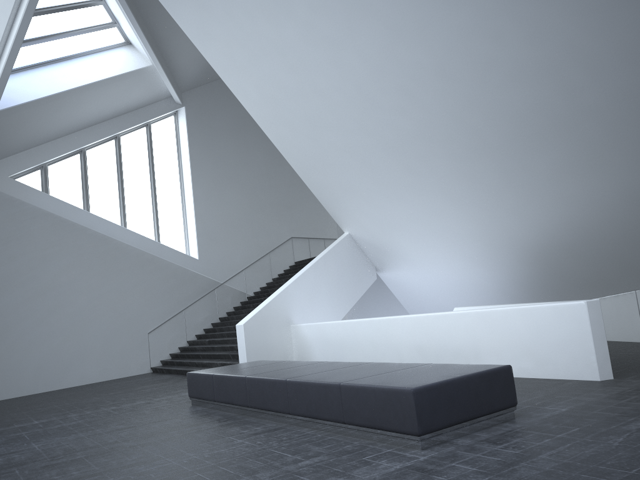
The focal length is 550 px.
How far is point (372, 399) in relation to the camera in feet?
18.5

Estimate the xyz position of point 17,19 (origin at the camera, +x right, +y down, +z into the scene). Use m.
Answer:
(-6.56, -4.77, 12.01)

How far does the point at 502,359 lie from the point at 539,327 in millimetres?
906

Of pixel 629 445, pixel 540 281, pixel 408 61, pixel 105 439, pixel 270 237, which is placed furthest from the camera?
pixel 270 237

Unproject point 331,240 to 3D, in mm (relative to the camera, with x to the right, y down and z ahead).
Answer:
(554, 15, 26556)

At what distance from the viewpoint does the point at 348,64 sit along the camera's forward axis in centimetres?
1036

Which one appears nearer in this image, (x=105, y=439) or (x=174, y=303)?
(x=105, y=439)

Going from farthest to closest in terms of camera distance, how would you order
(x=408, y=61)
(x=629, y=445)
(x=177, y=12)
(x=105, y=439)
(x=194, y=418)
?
(x=177, y=12) → (x=408, y=61) → (x=194, y=418) → (x=105, y=439) → (x=629, y=445)

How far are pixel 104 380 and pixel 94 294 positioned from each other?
8.63ft

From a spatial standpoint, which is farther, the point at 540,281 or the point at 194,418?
the point at 540,281

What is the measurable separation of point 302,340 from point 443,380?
852 centimetres

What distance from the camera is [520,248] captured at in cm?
1242

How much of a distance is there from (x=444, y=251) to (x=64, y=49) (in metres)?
12.1

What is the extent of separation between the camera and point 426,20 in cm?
835

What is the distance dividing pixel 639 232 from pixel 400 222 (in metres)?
6.23

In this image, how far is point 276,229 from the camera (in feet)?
77.9

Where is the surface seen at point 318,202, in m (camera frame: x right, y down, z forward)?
(-0.07, -1.79, 26.28)

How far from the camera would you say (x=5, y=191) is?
50.9 ft

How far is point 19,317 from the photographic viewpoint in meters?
15.3

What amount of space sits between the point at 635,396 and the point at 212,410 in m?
5.93

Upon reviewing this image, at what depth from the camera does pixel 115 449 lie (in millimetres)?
6725

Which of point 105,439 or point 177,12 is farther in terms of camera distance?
point 177,12

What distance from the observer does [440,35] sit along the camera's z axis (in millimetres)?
8447
